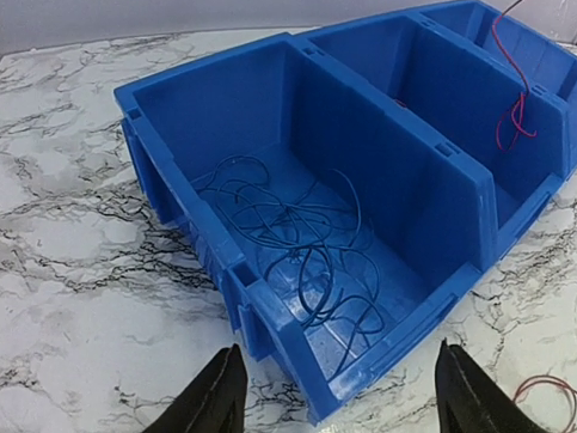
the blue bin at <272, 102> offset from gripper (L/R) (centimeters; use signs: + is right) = -5.9
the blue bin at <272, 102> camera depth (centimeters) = 35.0
